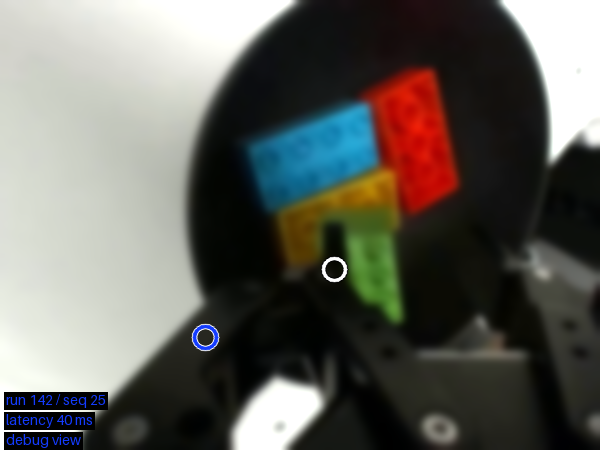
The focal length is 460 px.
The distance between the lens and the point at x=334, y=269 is 0.13 meters.
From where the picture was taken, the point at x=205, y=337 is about 0.10 meters away.
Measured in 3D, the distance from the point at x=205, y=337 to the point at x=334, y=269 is 0.05 meters.
